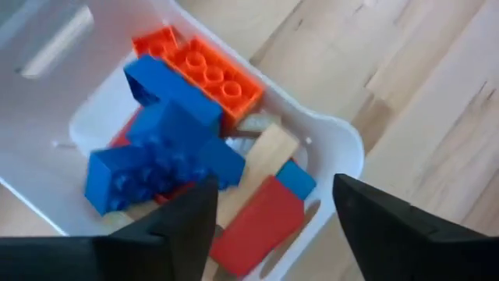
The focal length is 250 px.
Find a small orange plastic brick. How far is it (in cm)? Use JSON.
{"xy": [229, 87], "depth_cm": 17.2}
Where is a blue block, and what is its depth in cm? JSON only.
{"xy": [295, 179], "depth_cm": 16.3}
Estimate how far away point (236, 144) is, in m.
0.180
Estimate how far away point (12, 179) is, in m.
0.130
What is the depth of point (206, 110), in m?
0.157
